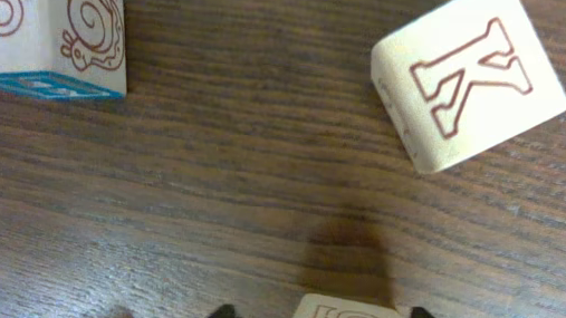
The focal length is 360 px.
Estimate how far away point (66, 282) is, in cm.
12.3
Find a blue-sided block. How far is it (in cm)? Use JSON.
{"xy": [39, 85], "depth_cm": 9.7}
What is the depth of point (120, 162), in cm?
11.8
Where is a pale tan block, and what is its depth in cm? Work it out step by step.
Pixel: (466, 80)
Opposite edges: (432, 13), (497, 143)
Size in pixels = √((497 − 432)² + (143 − 13)²) = 145 px
True size ≈ 3.0 cm
Depth = focal length × true size ÷ size in pixels = 360 × 3.0 ÷ 145 = 7.4 cm
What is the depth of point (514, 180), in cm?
10.3
